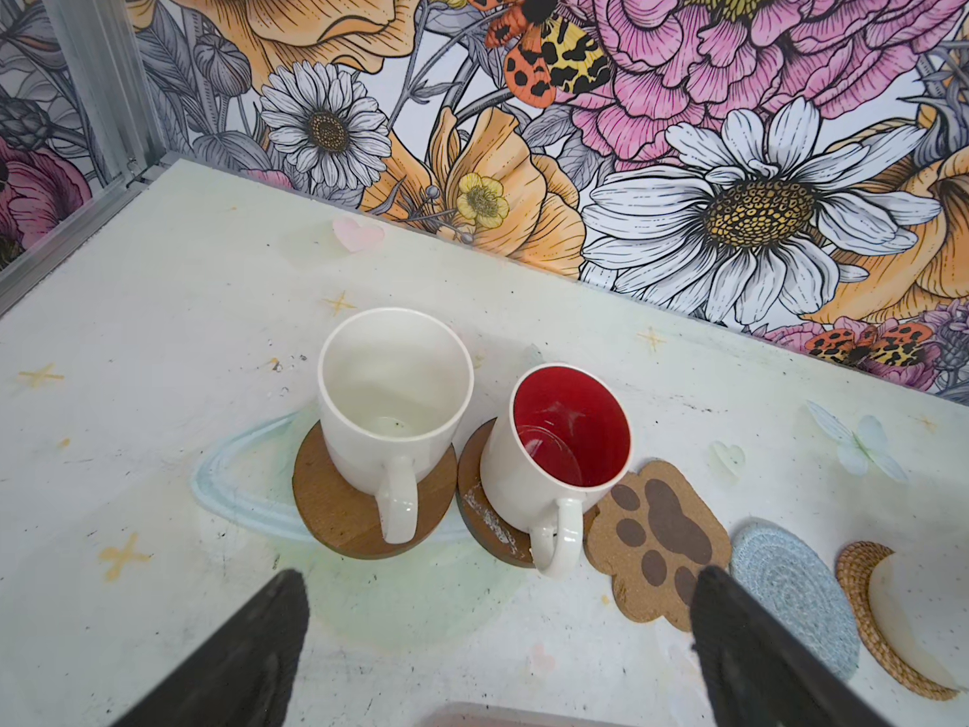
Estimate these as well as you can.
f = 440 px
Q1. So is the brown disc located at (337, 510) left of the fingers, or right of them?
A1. Left

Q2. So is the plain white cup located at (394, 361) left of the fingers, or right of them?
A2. Left

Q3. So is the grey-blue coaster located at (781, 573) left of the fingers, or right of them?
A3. Right

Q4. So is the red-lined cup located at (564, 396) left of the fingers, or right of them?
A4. Right

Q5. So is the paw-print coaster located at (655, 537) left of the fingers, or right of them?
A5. Right

